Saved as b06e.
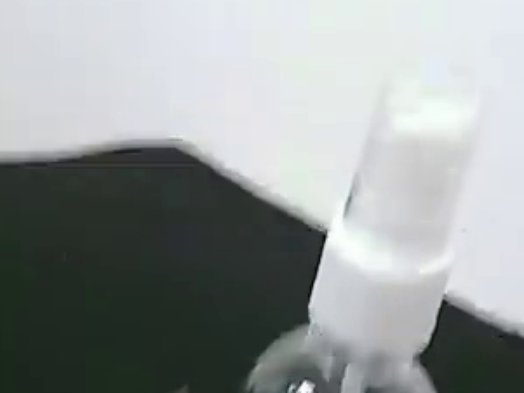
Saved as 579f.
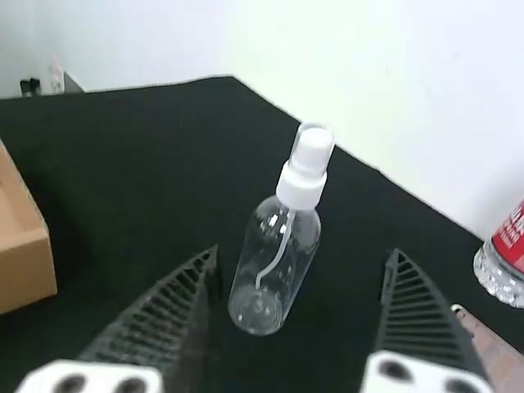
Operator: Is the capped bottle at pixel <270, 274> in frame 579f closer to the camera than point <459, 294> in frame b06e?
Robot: Yes.
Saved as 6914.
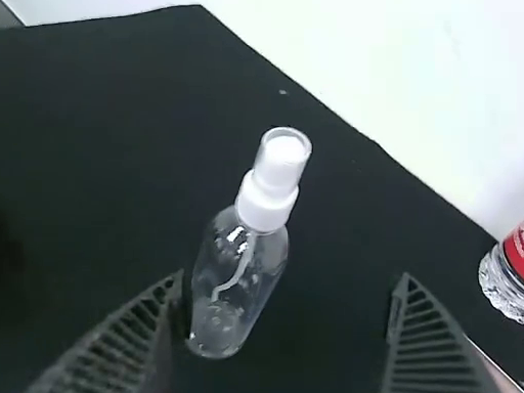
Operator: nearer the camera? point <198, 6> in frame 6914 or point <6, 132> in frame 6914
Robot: point <6, 132> in frame 6914
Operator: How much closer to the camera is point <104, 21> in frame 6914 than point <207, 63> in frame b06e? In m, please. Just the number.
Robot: 0.099
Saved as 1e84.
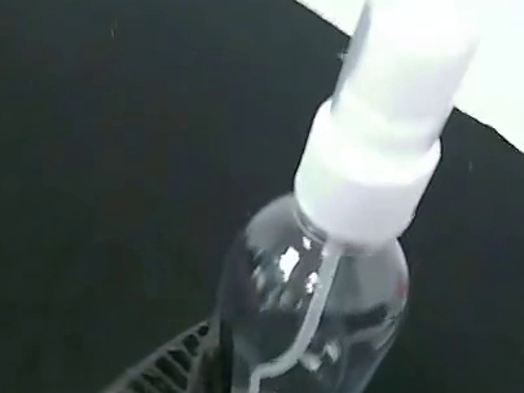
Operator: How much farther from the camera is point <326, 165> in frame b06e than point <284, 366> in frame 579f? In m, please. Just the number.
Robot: 0.248
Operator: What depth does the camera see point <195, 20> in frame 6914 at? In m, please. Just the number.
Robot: 0.458
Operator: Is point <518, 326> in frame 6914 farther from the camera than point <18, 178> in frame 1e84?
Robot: Yes.
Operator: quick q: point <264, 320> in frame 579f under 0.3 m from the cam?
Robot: Yes.
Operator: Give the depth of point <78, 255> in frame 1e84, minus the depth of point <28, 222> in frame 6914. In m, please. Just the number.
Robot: -0.056
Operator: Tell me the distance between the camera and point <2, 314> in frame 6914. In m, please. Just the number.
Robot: 0.231
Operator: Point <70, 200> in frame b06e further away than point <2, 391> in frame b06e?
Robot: Yes.
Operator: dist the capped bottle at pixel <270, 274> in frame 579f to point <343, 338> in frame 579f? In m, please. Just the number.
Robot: 0.077
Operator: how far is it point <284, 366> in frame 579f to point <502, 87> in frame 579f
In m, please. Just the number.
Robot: 0.305
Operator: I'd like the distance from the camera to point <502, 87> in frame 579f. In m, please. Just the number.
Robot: 0.333
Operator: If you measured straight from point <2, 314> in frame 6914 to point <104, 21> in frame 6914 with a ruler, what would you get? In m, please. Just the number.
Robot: 0.290
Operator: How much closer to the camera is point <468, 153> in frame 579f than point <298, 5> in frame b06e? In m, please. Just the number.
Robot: 0.093
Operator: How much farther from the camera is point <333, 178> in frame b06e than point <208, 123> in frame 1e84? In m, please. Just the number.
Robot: 0.183
